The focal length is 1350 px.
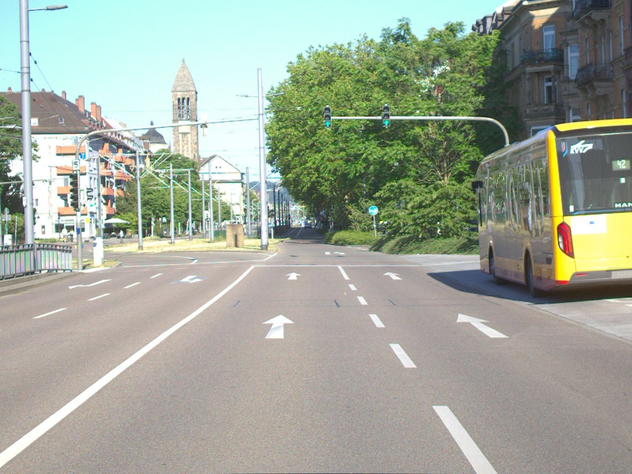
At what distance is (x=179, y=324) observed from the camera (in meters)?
21.0

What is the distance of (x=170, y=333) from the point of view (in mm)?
19058

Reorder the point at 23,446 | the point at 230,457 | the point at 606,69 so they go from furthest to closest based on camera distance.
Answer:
the point at 606,69 → the point at 23,446 → the point at 230,457

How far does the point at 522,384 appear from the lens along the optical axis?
12682 millimetres

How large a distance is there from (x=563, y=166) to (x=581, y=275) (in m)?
1.94

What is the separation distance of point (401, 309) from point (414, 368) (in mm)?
9951

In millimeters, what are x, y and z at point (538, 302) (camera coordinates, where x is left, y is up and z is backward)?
(-4285, -1248, -26082)

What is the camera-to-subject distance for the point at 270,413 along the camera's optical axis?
10790 millimetres

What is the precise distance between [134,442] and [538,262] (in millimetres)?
19200

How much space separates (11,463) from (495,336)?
10.4 m

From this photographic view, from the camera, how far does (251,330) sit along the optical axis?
1968 cm

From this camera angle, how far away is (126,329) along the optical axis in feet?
67.3

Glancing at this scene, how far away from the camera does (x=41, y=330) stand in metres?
21.1

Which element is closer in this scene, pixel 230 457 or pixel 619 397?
pixel 230 457

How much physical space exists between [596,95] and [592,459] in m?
64.5

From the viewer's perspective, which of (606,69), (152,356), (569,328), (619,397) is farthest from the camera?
(606,69)

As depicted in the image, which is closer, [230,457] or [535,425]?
[230,457]

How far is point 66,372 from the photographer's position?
14264 mm

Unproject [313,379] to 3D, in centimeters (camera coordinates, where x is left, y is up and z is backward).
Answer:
(2, -138, -1320)

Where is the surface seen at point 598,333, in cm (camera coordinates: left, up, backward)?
(-389, -132, -1859)

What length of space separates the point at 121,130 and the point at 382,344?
36.6 m

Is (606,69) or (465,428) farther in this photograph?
(606,69)

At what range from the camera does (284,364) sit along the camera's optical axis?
571 inches
